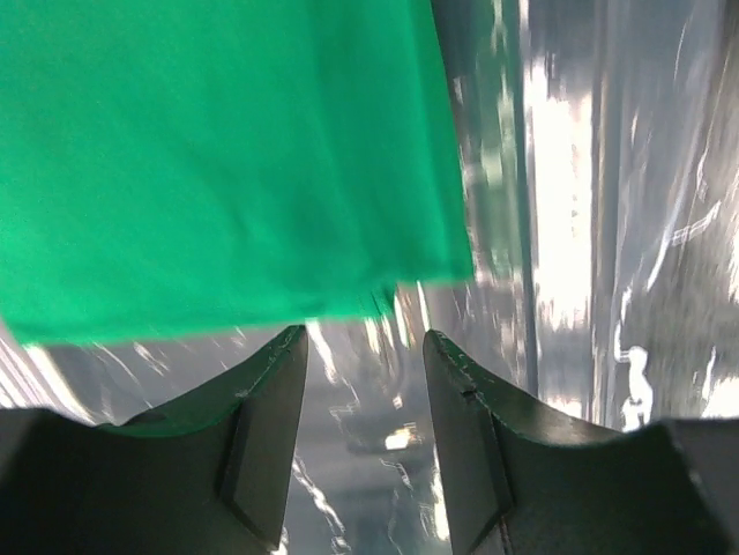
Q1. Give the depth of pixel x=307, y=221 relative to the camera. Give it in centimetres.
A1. 16.3cm

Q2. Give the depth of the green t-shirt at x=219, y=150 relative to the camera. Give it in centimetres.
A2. 15.2cm

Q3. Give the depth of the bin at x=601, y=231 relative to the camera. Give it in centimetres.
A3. 17.6cm

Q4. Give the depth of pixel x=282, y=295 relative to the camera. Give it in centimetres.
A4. 17.8cm

